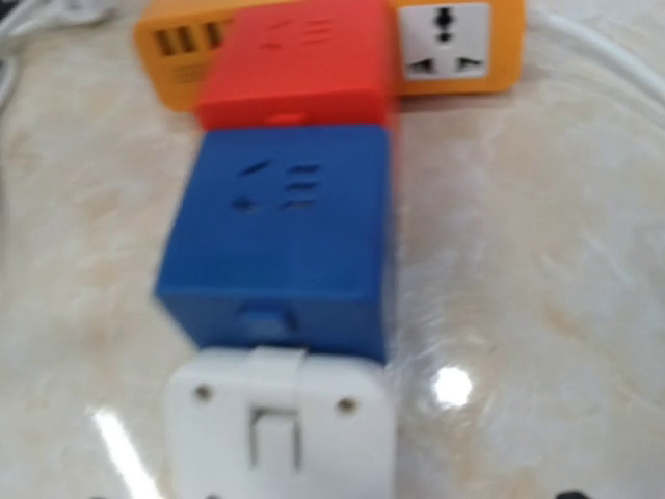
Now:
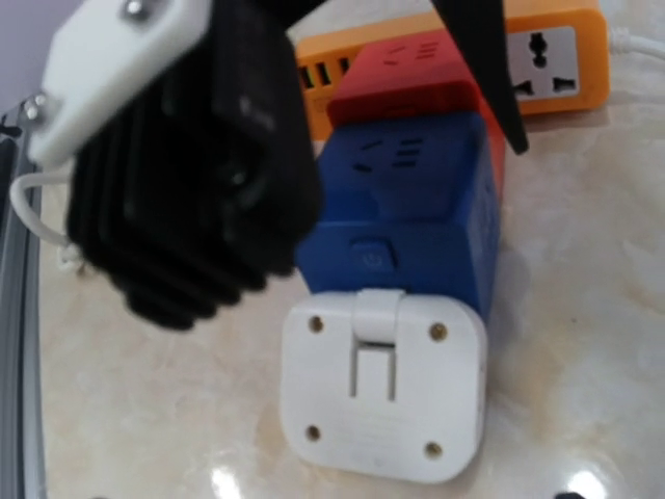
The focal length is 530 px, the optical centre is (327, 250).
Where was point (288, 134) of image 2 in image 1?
moved
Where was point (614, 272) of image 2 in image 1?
[531, 290]
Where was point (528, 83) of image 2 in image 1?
[429, 61]
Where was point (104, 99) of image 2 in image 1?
out of view
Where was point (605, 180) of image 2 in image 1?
[517, 176]
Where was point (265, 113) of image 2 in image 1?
moved
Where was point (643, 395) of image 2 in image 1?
[565, 431]
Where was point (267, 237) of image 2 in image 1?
moved
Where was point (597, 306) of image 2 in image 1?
[515, 330]
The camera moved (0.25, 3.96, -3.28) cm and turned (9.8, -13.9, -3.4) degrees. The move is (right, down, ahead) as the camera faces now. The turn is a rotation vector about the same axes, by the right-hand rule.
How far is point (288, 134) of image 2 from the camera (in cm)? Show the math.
Same point in image 1: it moved, so can't triangulate
Estimated depth ≈ 6.7 cm
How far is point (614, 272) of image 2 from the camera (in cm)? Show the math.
Same point in image 1: (531, 290)
Lens distortion: too large to triangulate
Estimated depth ≈ 18.4 cm
